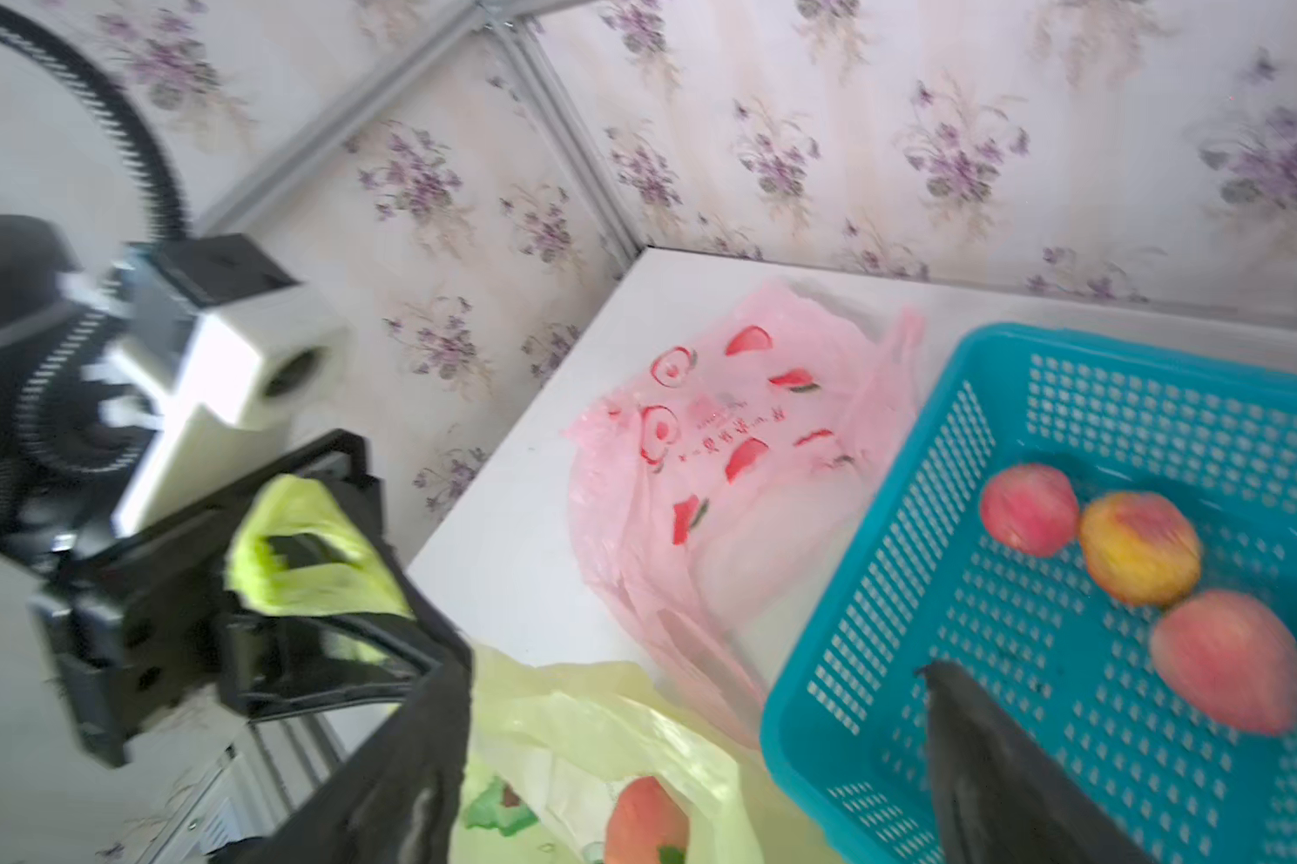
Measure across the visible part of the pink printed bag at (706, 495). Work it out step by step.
Real size ≈ 37.3 cm
Edges: (637, 639), (802, 298)
Size in pixels = √((802 − 637)² + (639 − 298)²) = 379 px
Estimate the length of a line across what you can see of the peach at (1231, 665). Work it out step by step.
Real size ≈ 6.5 cm
Edges: (1200, 710), (1271, 612)
Size in pixels = √((1271 − 1200)² + (710 − 612)²) = 121 px
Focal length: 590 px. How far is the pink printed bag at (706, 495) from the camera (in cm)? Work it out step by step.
Depth = focal length × real size ÷ size in pixels = 590 × 37.3 ÷ 379 = 58.1 cm
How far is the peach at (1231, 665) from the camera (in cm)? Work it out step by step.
Depth = focal length × real size ÷ size in pixels = 590 × 6.5 ÷ 121 = 31.7 cm
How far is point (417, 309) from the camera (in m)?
0.76
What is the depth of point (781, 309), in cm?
67.4
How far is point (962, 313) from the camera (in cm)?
61.9
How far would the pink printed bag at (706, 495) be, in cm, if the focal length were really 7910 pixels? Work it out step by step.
Depth = focal length × real size ÷ size in pixels = 7910 × 37.3 ÷ 379 = 778.5 cm
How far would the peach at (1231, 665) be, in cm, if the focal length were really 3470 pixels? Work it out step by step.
Depth = focal length × real size ÷ size in pixels = 3470 × 6.5 ÷ 121 = 186.4 cm
